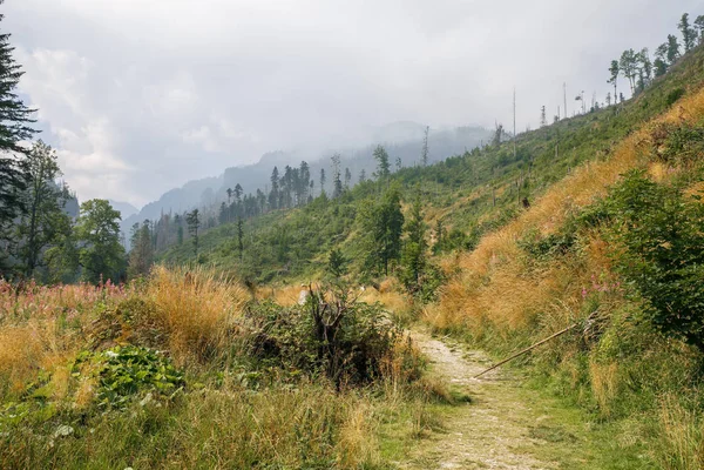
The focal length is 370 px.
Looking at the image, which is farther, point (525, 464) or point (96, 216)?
point (96, 216)

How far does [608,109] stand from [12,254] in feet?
308

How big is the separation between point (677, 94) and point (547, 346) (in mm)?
15914

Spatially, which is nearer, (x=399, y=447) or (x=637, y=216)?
(x=399, y=447)

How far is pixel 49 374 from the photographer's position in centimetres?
324

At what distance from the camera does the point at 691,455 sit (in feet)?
8.17

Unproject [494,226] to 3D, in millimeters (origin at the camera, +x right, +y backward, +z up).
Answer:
(5982, -15547, 369)

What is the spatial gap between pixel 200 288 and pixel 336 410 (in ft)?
9.09

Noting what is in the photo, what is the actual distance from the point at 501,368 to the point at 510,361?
0.21 m

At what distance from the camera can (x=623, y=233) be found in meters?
3.90

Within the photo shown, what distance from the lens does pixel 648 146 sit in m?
9.47

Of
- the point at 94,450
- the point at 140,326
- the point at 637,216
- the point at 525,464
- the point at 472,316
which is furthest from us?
the point at 472,316

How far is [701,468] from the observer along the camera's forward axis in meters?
2.32

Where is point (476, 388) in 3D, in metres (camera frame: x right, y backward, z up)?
(1.80, -5.32, -2.20)

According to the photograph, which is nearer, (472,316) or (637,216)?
(637,216)

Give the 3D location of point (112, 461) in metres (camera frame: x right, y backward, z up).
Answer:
(-1.53, -2.36, -1.44)

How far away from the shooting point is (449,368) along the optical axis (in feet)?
21.0

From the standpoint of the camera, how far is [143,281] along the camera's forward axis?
643 cm

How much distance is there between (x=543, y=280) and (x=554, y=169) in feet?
73.6

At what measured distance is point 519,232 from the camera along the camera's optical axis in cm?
1088

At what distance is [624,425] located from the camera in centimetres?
335

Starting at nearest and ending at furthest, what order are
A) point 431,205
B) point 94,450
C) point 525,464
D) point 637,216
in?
point 94,450, point 525,464, point 637,216, point 431,205

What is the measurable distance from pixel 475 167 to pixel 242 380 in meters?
78.7
